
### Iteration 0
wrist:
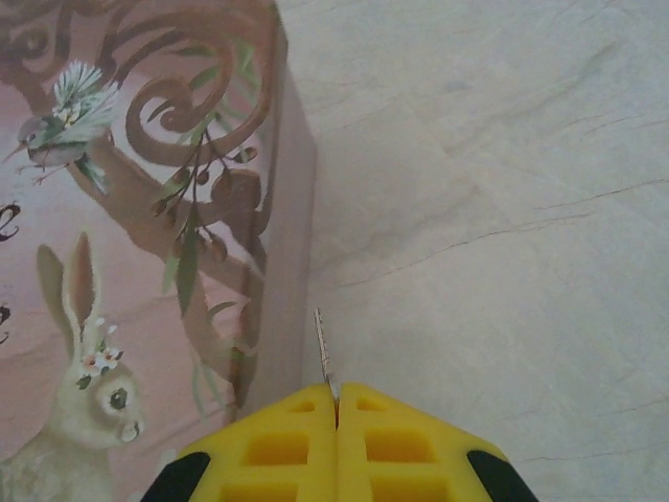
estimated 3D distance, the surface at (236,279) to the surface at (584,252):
149 millimeters

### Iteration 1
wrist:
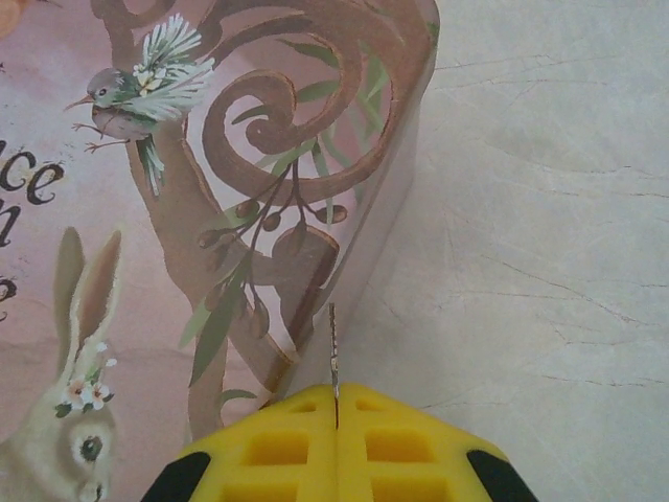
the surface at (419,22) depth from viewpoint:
101 millimeters

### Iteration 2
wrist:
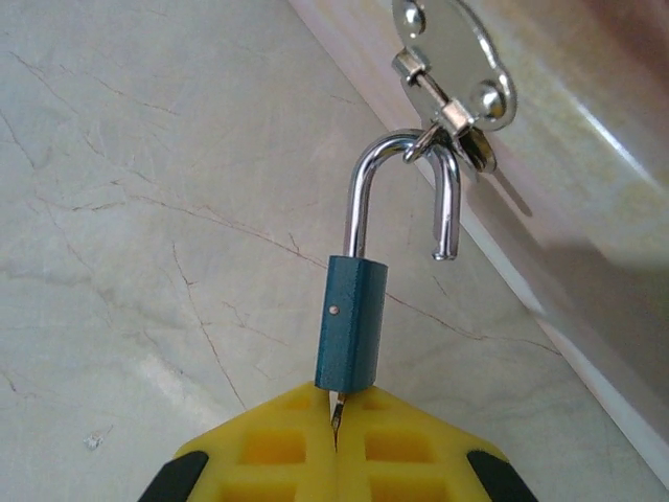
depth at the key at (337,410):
79 millimeters
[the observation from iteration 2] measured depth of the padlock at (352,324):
76 millimeters
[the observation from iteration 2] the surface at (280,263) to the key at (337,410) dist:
63 millimeters
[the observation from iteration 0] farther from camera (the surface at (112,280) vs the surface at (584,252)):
the surface at (584,252)
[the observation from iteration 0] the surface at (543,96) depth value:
191 millimeters
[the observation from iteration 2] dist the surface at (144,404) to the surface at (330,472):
98 millimeters
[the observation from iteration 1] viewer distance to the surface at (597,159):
160 millimeters
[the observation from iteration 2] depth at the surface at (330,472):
60 millimeters
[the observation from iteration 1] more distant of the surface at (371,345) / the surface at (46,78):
the surface at (371,345)
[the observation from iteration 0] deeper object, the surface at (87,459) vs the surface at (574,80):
the surface at (574,80)
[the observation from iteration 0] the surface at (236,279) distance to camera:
96 millimeters
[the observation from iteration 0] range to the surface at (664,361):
158 millimeters
